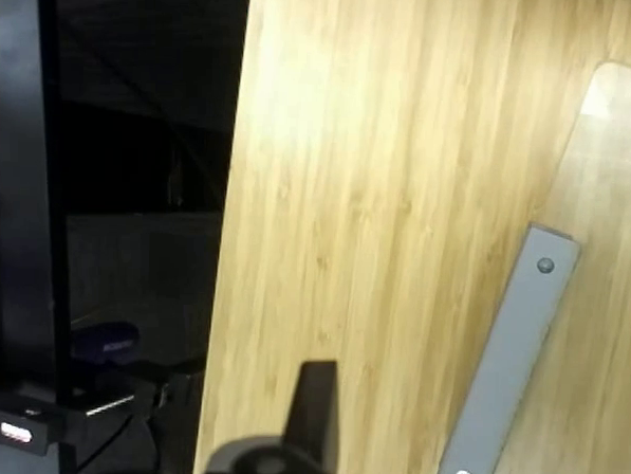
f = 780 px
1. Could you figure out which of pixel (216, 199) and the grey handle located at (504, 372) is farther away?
pixel (216, 199)
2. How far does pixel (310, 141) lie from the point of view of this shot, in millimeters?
416
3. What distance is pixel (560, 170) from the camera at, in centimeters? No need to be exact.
37
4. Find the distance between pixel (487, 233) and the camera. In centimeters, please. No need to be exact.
38
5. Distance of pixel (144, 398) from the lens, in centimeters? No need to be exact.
46
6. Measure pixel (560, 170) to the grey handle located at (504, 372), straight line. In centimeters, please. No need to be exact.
11
